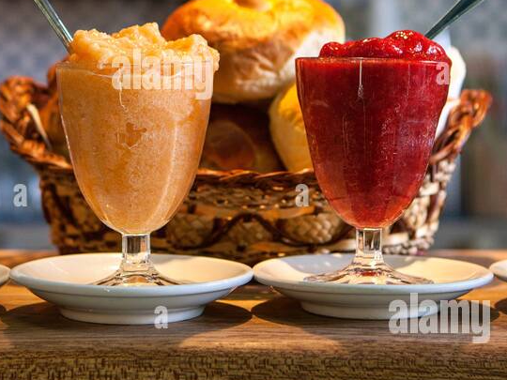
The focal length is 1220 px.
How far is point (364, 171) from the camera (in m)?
0.919
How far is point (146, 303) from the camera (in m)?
0.884
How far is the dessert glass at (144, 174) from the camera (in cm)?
91.3
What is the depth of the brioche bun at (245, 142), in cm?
125.4
